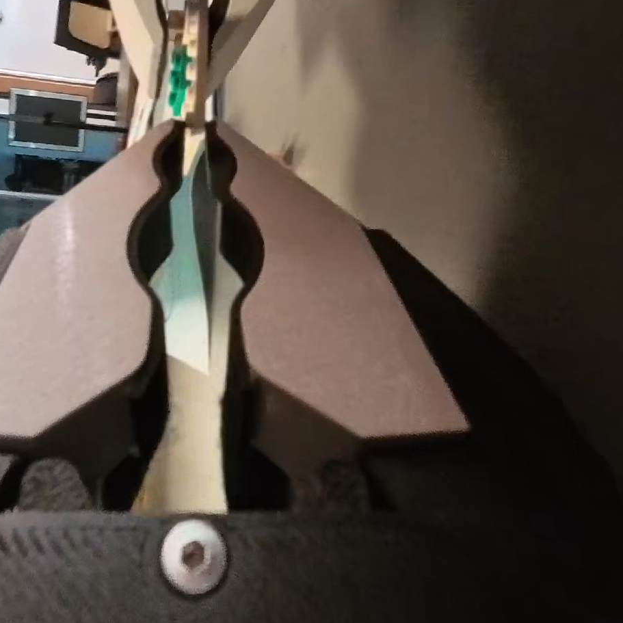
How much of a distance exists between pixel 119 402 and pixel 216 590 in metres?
0.024

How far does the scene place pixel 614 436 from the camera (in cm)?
8.8

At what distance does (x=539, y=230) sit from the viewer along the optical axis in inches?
3.77

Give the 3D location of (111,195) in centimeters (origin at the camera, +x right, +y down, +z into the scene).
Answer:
(-3.8, -2.2, 9.6)

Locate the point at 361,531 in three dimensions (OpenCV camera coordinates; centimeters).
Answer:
(0.3, 1.9, 6.0)

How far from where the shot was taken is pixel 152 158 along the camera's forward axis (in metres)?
0.107

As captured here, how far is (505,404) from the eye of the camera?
7.9 centimetres

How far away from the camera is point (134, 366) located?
0.072 metres

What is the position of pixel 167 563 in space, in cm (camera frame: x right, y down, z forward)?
(-1.4, 2.2, 5.5)

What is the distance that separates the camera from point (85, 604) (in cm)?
5.1

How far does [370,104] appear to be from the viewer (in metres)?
0.139

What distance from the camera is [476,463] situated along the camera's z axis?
0.072 metres

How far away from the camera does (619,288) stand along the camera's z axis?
0.085 m
